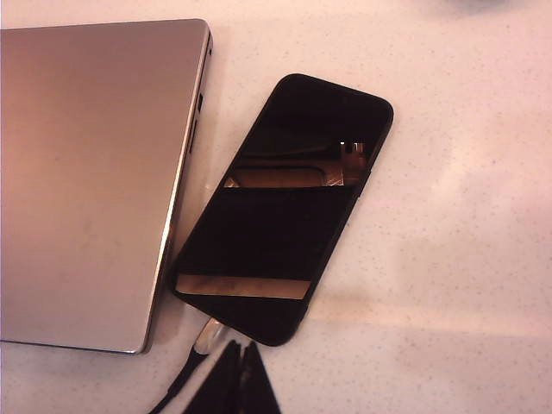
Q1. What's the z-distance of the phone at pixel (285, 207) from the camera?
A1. The depth of the phone at pixel (285, 207) is 23.3cm.

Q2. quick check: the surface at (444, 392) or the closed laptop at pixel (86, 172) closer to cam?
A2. For the surface at (444, 392) versus the closed laptop at pixel (86, 172), closer to the camera is the surface at (444, 392).

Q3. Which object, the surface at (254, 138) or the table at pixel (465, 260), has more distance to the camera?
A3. For the surface at (254, 138) versus the table at pixel (465, 260), the deeper object is the surface at (254, 138).

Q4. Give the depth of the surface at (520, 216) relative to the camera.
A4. Relative to the camera, the surface at (520, 216) sits at a depth of 22.0cm.

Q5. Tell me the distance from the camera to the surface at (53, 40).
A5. The camera's distance to the surface at (53, 40) comes out to 29.7cm.

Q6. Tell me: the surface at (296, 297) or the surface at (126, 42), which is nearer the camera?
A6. Between the surface at (296, 297) and the surface at (126, 42), the one closer to the camera is the surface at (296, 297).

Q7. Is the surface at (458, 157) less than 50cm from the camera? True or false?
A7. true

